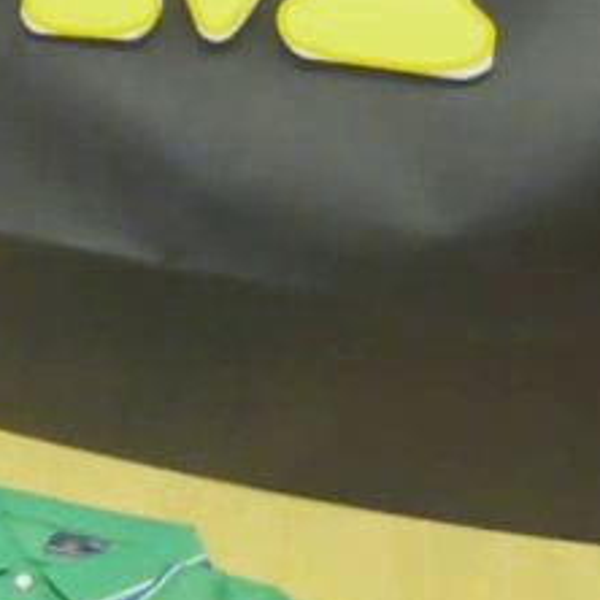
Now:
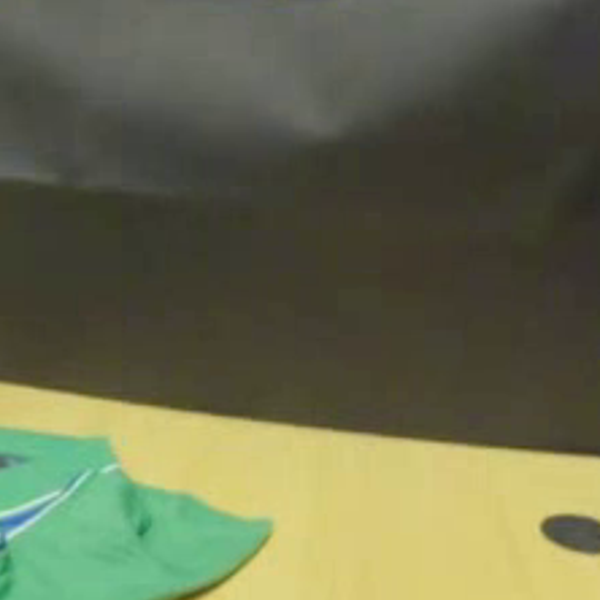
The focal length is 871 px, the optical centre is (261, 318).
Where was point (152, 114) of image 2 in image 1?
[258, 195]
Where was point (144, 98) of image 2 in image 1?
[251, 178]
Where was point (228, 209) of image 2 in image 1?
[328, 296]
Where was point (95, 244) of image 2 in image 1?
[190, 321]
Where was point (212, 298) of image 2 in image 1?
[304, 383]
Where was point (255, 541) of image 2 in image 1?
out of view
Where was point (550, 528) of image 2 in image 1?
out of view
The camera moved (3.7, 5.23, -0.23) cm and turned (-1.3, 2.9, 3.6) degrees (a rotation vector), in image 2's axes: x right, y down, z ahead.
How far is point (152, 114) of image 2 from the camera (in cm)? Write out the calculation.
Match in image 1: (258, 195)
Lens distortion: too large to triangulate
Depth ≈ 57.7 cm
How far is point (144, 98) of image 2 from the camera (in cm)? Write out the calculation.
Match in image 1: (251, 178)
Lens distortion: too large to triangulate
Depth ≈ 57.6 cm
